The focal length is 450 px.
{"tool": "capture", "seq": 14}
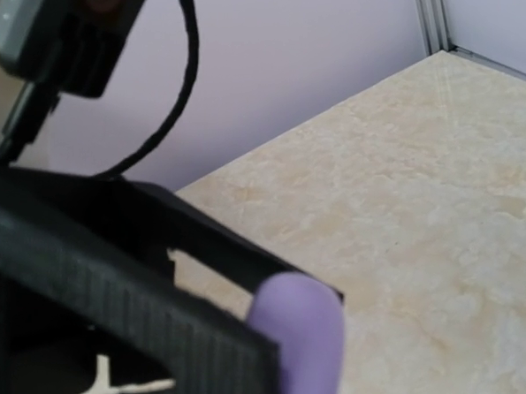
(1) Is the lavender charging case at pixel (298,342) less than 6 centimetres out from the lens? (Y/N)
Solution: N
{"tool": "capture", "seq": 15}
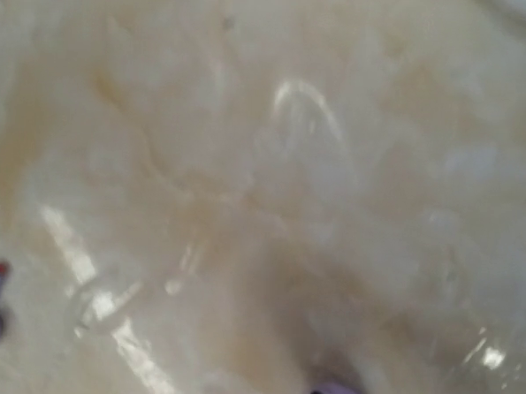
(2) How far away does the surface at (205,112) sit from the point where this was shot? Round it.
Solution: about 14 centimetres
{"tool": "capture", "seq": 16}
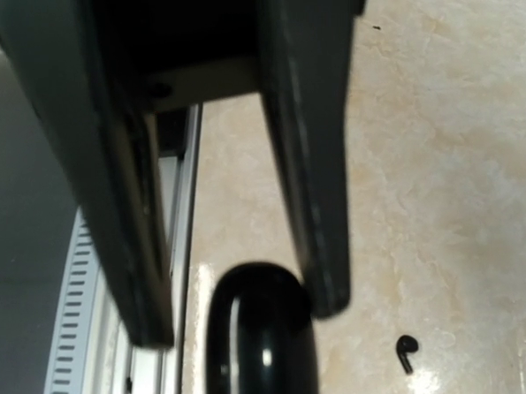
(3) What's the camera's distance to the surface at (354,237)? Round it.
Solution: about 41 centimetres
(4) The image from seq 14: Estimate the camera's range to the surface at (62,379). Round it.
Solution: about 12 centimetres
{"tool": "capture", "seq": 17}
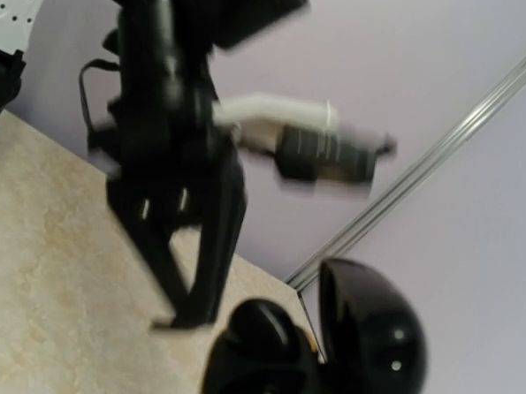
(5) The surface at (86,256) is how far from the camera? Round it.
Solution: about 56 centimetres
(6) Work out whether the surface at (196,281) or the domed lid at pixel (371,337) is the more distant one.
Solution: the surface at (196,281)
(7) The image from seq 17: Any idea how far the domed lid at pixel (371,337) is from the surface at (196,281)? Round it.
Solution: about 16 centimetres
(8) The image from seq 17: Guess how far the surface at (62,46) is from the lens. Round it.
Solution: about 66 centimetres
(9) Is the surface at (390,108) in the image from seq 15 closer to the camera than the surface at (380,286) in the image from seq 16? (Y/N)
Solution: Y
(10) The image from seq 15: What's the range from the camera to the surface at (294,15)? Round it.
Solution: about 14 centimetres
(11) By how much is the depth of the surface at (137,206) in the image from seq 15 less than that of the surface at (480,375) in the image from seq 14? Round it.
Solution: 16 centimetres
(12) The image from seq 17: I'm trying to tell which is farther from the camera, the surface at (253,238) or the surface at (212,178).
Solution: the surface at (253,238)
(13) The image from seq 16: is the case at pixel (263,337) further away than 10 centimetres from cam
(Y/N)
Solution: N
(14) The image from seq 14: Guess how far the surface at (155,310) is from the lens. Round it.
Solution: about 6 centimetres
